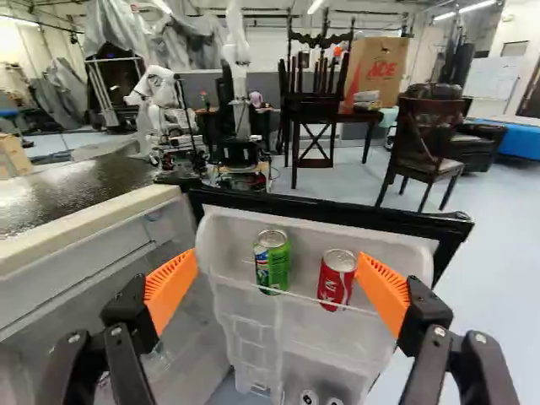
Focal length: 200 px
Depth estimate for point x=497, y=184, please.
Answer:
It's roughly 2245 mm from the lens.
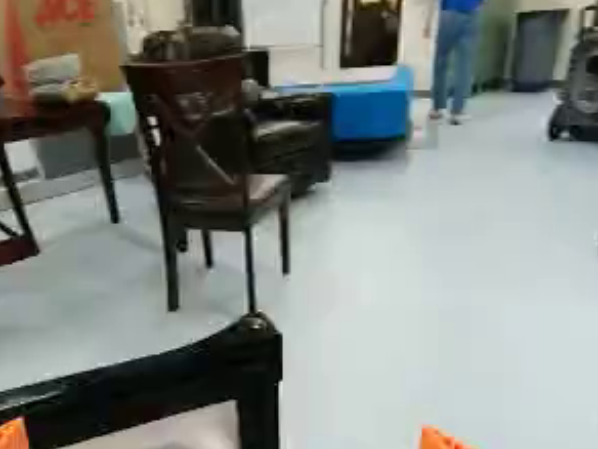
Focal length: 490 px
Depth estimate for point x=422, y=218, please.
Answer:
It's roughly 2875 mm from the lens.
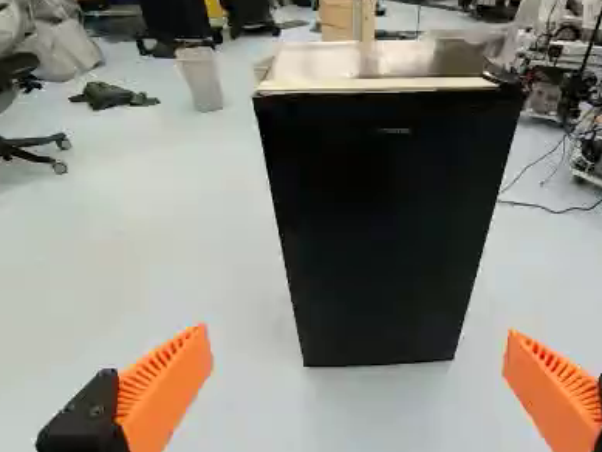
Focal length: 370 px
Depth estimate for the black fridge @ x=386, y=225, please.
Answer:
It's roughly 754 mm from the lens.
